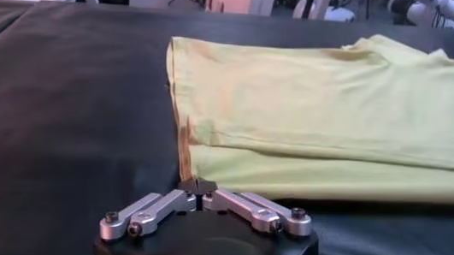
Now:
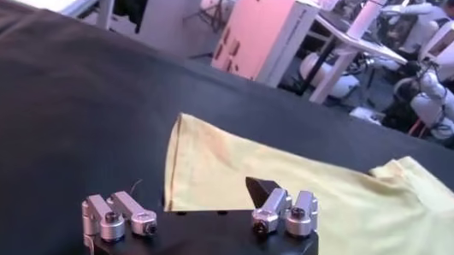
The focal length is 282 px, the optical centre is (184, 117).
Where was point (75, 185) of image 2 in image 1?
[100, 88]
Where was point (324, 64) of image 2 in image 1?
[313, 5]
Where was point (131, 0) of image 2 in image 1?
out of view
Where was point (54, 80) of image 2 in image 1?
[65, 38]
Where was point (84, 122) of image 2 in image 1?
[95, 57]
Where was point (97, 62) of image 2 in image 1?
[94, 22]
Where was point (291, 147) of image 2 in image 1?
[266, 45]
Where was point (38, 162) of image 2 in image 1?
[71, 81]
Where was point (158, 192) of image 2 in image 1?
[161, 84]
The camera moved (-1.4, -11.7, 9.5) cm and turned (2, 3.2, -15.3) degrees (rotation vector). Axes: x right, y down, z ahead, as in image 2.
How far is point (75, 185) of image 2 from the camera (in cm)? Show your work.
In image 1: (100, 88)
Lens distortion: small
Without the rotation = (100, 88) rotated by (-2, -3.2, 15.3) degrees = (93, 74)
Disparity in y = 74 - 185 = -111 px
Pixels from centre = 74 - 117 = -43 px
Depth = (focal length * move down - pixels from centre * move ahead) / disparity = (282 * (-11.7) - (-43) * 9.5) / (-111) = (-3299.4 - (-408.5)) / (-111) = -2890.9 / (-111) = 26.0 cm
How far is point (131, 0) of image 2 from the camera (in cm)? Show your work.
In image 1: out of view, so can't triangulate
Depth by eye ~ 170.4 cm
